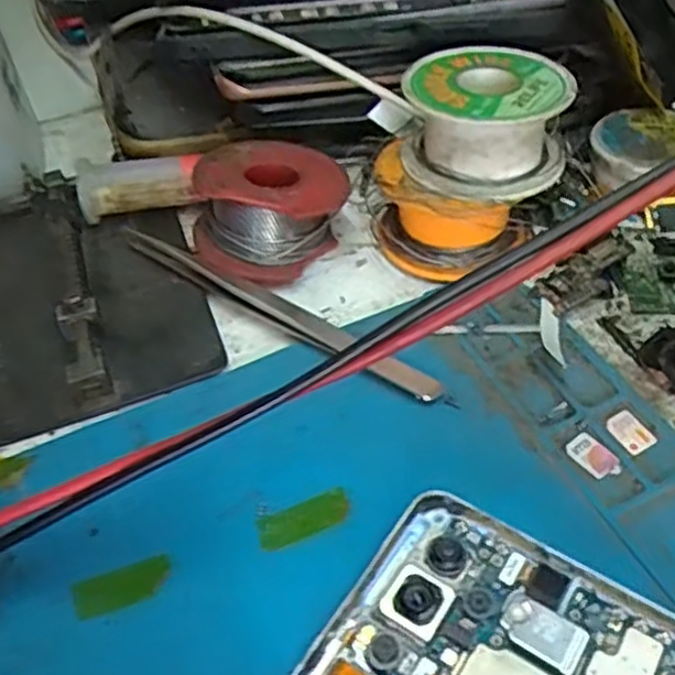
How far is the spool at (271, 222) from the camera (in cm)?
26.3
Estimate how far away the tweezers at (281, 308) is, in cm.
24.9
